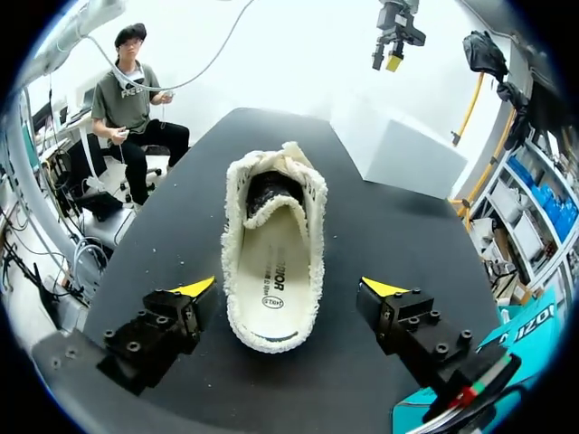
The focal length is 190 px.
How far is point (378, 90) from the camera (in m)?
1.18
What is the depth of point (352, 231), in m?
0.26
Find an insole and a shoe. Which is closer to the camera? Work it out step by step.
Insole: pixel (274, 291), depth ≈ 15.4 cm
Shoe: pixel (272, 240), depth ≈ 19.6 cm
Compare the depths: 15.4 < 19.6
Answer: insole
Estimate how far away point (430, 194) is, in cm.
39.5
